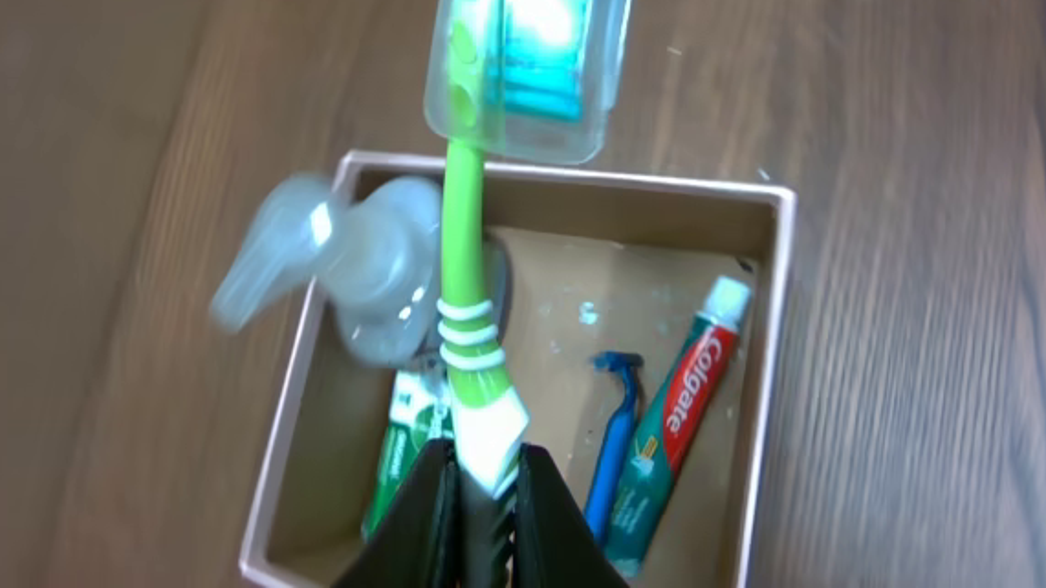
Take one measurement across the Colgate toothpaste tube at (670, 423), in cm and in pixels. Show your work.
Actual size ~ 2.4 cm
Opposite edges: (645, 412), (693, 434)
Size in the image = sqrt((693 - 645)**2 + (434 - 412)**2) = 53 px
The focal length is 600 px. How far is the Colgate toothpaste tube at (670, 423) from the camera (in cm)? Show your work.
Depth = focal length * actual size / size in the image = 600 * 2.4 / 53 = 27.2 cm
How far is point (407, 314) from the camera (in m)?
0.244
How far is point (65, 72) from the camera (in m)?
0.395
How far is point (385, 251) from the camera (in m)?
0.229
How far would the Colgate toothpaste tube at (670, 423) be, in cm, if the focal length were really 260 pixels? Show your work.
Depth = focal length * actual size / size in the image = 260 * 2.4 / 53 = 11.8 cm
